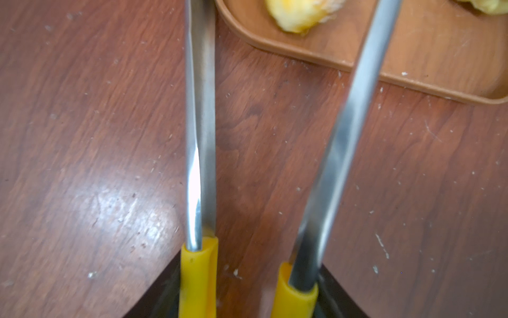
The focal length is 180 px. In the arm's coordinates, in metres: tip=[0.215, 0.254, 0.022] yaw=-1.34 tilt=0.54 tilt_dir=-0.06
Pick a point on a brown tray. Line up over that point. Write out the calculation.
Brown tray: at (448, 44)
Going straight down, the gripper lands at: (243, 247)
Error right in the picture ~ 0.152 m
Error up in the picture ~ 0.131 m
Picture right, in the arm's axes = (cos(yaw), sin(yaw)) = (cos(-1.34), sin(-1.34)) = (0.229, -0.973)
Picture up, in the arm's axes = (-sin(yaw), cos(yaw)) = (0.973, 0.229)
Move = error right * picture right + error up * picture up = 0.152 * (0.229, -0.973) + 0.131 * (0.973, 0.229) = (0.162, -0.118) m
Target = tip + move = (0.215, 0.254) + (0.162, -0.118) = (0.377, 0.136) m
Distance to move = sqrt(0.162**2 + (-0.118)**2) = 0.200 m
Lined up already (within 0.02 m)? 0.200 >= 0.02, so no
